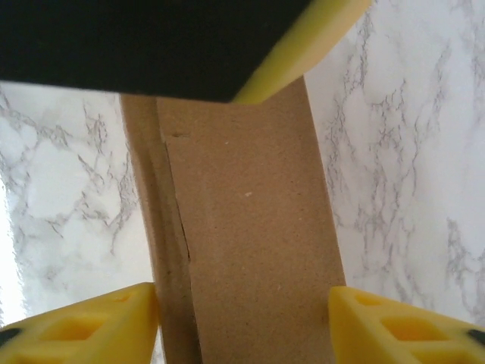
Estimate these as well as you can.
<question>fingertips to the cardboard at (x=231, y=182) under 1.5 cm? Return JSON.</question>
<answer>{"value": false}</answer>
